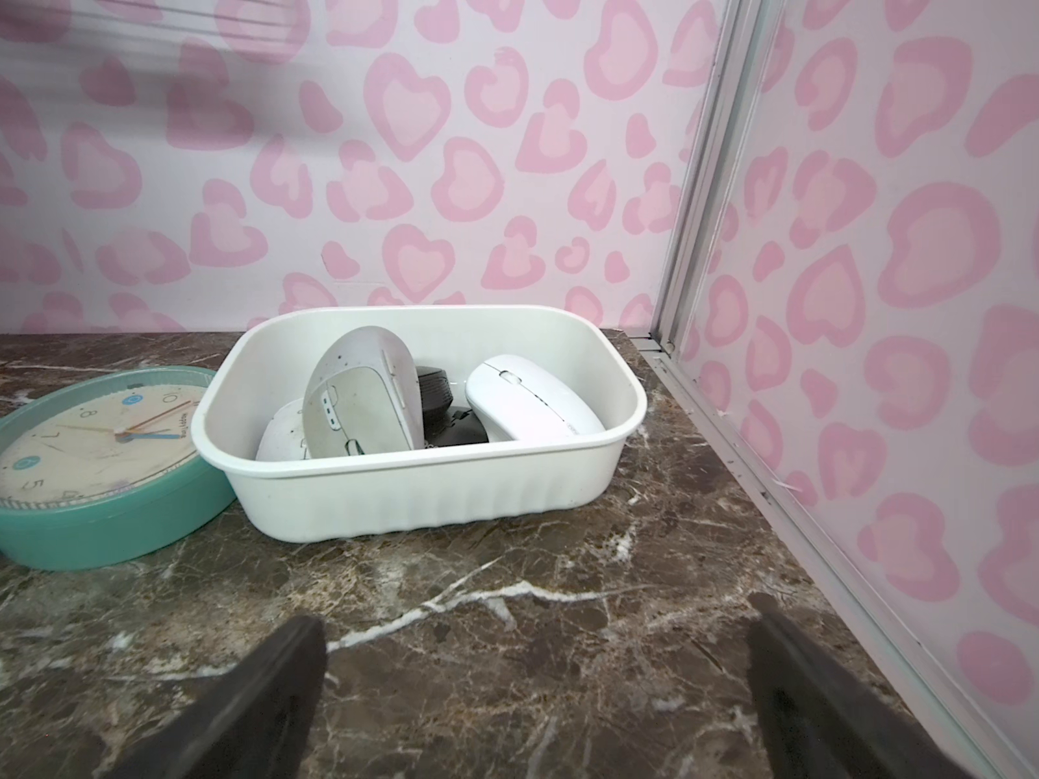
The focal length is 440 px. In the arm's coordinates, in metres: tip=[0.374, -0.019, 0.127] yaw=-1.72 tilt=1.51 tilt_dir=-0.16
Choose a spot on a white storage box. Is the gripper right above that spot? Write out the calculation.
White storage box: at (375, 493)
Spot straight below the gripper: below the image
Error right in the image ≈ -0.074 m
Error up in the image ≈ 0.108 m
Image right, in the arm's axes = (cos(yaw), sin(yaw)) = (cos(-1.72), sin(-1.72)) = (-0.149, -0.989)
Image up, in the arm's axes = (-sin(yaw), cos(yaw)) = (0.989, -0.149)
Move = error right × image right + error up × image up = -0.074 × (-0.149, -0.989) + 0.108 × (0.989, -0.149) = (0.118, 0.057) m
Goal = tip + move = (0.374, -0.019) + (0.118, 0.057) = (0.492, 0.038) m
Distance to move = √(0.118² + 0.057²) = 0.131 m
Lined up (within 0.02 m)? 0.131 ≥ 0.02, so no
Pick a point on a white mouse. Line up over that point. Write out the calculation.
White mouse: at (523, 401)
Spot straight below the gripper: below the image
Error right in the image ≈ -0.001 m
Error up in the image ≈ 0.178 m
Image right, in the arm's axes = (cos(yaw), sin(yaw)) = (cos(-1.72), sin(-1.72)) = (-0.149, -0.989)
Image up, in the arm's axes = (-sin(yaw), cos(yaw)) = (0.989, -0.149)
Move = error right × image right + error up × image up = -0.001 × (-0.149, -0.989) + 0.178 × (0.989, -0.149) = (0.176, -0.026) m
Goal = tip + move = (0.374, -0.019) + (0.176, -0.026) = (0.550, -0.045) m
Distance to move = √(0.176² + (-0.026)²) = 0.178 m
Already lined up (within 0.02 m)? 0.178 ≥ 0.02, so no
